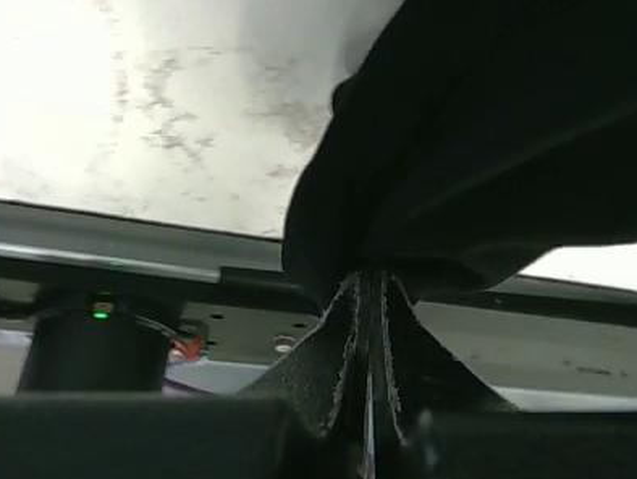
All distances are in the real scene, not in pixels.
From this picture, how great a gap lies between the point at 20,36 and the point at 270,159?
80 millimetres

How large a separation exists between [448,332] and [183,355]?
0.471 ft

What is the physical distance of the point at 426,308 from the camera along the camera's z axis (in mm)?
313

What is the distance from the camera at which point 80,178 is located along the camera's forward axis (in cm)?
23.0

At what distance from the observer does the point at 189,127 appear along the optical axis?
0.199 m

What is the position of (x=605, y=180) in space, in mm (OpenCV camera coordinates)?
(74, -15, 157)

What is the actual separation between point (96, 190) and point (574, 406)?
0.370m

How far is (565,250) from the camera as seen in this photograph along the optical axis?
25.7 centimetres

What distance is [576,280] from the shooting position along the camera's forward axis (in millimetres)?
283

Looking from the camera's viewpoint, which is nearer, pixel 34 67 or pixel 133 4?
pixel 133 4

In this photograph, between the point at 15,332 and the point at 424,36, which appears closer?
the point at 424,36

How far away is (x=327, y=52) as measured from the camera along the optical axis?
0.167m

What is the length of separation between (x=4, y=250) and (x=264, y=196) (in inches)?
4.91

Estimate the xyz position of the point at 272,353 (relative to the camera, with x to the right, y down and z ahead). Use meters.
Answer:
(-0.024, 0.061, 0.347)

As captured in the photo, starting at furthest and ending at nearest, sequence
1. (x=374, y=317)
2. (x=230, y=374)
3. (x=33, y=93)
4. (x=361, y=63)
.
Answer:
1. (x=230, y=374)
2. (x=33, y=93)
3. (x=361, y=63)
4. (x=374, y=317)

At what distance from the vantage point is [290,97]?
0.604 feet

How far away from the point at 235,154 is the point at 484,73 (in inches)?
3.76

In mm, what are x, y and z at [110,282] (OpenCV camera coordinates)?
(-93, 19, 295)

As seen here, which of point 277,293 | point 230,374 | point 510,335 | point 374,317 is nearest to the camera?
point 374,317

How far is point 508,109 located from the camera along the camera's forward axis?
0.138m

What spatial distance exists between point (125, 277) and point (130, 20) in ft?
0.519

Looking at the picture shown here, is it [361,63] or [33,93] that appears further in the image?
[33,93]

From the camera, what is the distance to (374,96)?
154 millimetres
